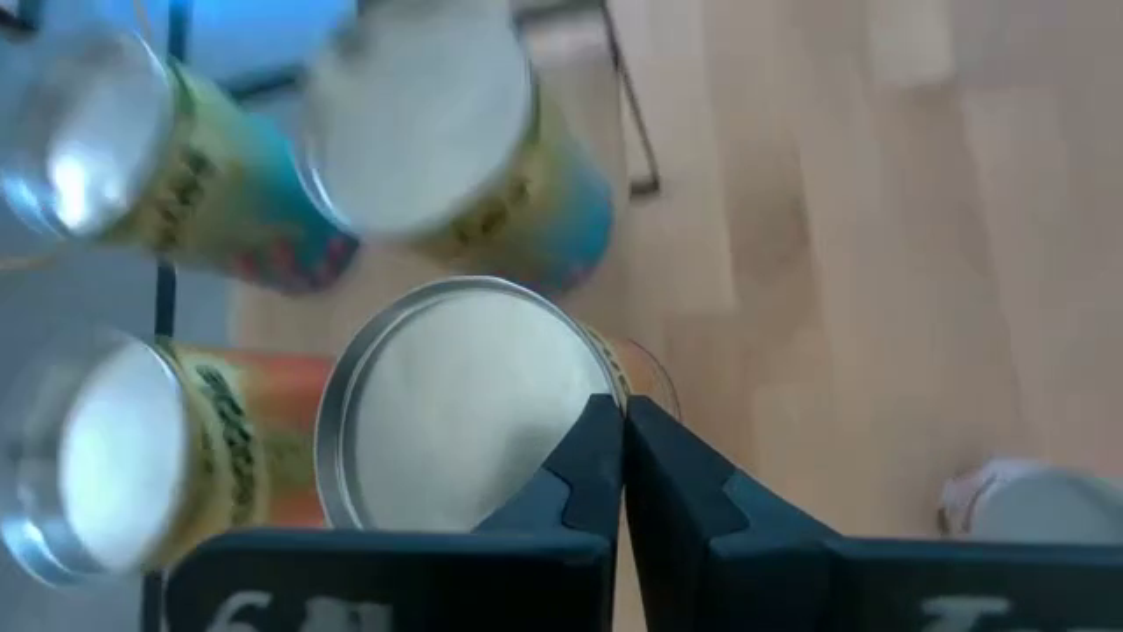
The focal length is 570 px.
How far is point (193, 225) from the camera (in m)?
0.19
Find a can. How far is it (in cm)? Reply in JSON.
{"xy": [162, 432], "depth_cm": 15.3}
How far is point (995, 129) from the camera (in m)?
0.33
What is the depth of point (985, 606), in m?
0.04
